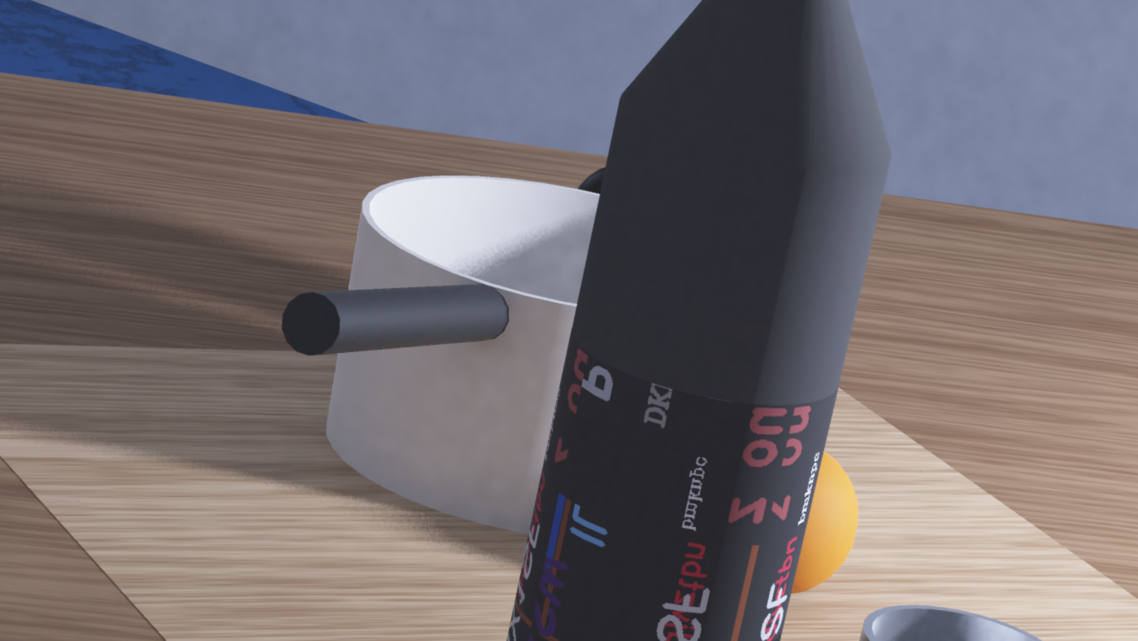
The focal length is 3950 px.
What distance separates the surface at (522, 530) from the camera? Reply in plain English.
Its depth is about 1.53 m.

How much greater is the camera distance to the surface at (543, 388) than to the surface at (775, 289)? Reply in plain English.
The surface at (543, 388) sits 0.29 m further back.

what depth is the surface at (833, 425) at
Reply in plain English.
Looks like 1.74 m.

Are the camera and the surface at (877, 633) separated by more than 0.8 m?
yes

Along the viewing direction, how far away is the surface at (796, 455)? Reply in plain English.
About 1.25 m from the camera.

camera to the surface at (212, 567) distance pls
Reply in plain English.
That's 1.44 m.

